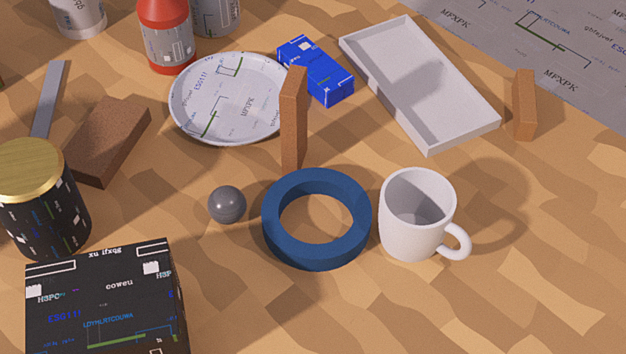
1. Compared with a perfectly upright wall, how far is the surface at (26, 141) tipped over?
90°
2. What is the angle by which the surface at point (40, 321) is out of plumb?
90°
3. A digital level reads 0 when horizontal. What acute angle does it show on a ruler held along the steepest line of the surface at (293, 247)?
0°
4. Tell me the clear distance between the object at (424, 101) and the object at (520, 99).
1.6 centimetres
